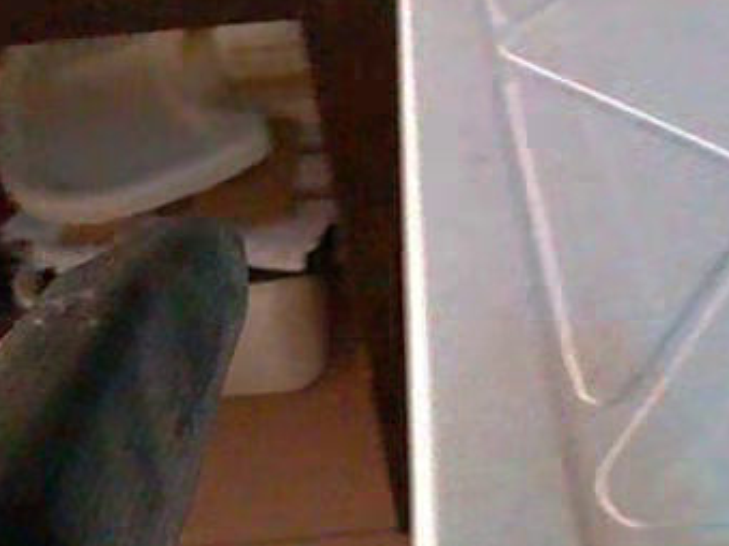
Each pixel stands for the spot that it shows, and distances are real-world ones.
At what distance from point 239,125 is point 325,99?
1.480 feet

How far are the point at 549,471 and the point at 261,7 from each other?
0.388m

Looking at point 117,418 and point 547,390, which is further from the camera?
point 547,390

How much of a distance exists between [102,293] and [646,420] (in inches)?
4.48

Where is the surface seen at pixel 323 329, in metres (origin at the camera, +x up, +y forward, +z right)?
(-0.064, 1.005, -0.045)

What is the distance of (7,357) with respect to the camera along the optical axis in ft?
0.236

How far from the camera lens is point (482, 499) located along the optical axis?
15.4cm

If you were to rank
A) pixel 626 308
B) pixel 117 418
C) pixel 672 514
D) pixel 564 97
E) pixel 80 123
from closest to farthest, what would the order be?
pixel 117 418 → pixel 672 514 → pixel 626 308 → pixel 564 97 → pixel 80 123

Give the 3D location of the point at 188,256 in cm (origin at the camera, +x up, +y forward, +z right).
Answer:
(0.2, 9.0, -1.7)

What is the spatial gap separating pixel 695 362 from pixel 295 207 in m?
0.764

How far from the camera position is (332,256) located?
0.932m

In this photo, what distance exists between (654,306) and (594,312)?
13mm

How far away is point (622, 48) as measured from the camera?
0.259 meters

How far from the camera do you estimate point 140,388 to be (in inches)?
2.99

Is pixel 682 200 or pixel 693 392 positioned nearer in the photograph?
pixel 693 392

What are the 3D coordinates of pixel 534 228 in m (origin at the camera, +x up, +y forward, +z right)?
(0.010, 0.204, 0.040)

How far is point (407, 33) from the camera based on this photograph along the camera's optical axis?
286 mm

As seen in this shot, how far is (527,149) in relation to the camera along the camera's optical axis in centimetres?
22.7

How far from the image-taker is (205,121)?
3.174ft

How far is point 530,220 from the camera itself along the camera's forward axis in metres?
0.207

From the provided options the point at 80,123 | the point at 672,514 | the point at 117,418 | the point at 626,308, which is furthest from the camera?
the point at 80,123

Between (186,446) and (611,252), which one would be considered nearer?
(186,446)
